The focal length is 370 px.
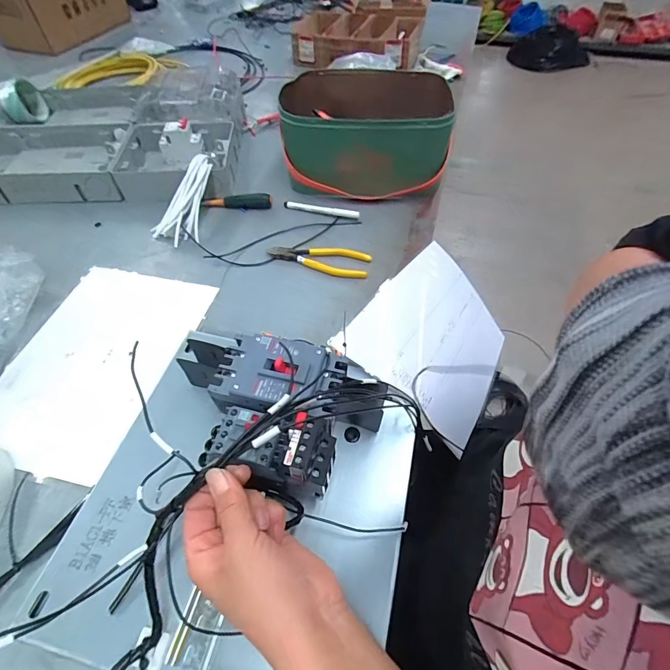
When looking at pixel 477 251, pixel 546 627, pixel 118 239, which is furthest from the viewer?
pixel 477 251

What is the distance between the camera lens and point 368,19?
1.061 metres

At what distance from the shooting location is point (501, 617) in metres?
0.202

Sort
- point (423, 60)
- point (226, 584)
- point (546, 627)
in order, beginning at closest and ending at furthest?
point (546, 627), point (226, 584), point (423, 60)

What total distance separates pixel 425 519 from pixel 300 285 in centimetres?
35.4

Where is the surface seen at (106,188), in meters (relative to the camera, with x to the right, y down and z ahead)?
(-0.404, -0.260, 0.661)

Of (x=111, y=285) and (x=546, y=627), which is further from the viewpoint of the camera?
(x=111, y=285)

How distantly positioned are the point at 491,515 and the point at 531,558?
0.085 m

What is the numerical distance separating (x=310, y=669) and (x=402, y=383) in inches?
11.29

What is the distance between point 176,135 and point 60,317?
40.4cm

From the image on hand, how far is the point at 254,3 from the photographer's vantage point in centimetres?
134.4

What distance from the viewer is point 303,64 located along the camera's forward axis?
1047 mm

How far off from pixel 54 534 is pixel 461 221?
1647 mm

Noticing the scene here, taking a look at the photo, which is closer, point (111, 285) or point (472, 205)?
point (111, 285)

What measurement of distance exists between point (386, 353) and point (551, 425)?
1.147ft

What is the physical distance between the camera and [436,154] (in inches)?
25.51

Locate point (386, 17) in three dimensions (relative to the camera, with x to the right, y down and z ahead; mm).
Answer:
(149, -919, 1077)

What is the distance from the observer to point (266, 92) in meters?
0.936

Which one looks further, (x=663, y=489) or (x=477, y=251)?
(x=477, y=251)

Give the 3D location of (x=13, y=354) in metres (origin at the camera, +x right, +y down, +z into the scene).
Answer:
(-0.418, 0.025, 0.485)

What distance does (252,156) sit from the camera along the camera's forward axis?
0.773 metres

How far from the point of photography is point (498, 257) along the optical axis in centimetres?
164.7

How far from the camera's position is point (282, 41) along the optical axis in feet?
3.757
